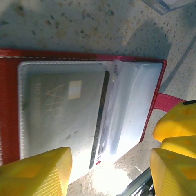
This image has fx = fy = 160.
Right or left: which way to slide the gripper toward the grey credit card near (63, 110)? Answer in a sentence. The grey credit card near (63, 110) lies to the gripper's left.
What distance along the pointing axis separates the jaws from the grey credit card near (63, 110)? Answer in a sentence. For the fingertips to be even with the grey credit card near (63, 110), the arm must advance 9 mm.
